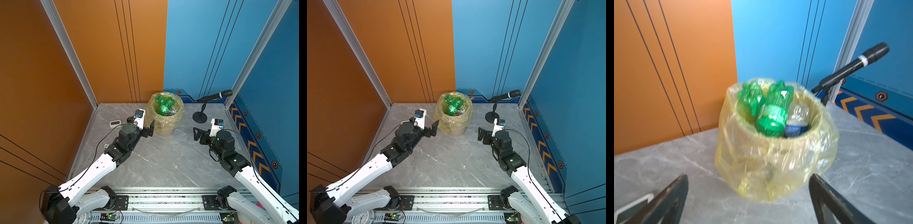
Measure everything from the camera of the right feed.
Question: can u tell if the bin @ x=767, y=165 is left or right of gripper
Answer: Pretty sure it's right.

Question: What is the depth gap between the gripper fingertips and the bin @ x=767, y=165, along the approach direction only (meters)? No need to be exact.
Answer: 0.07 meters ahead.

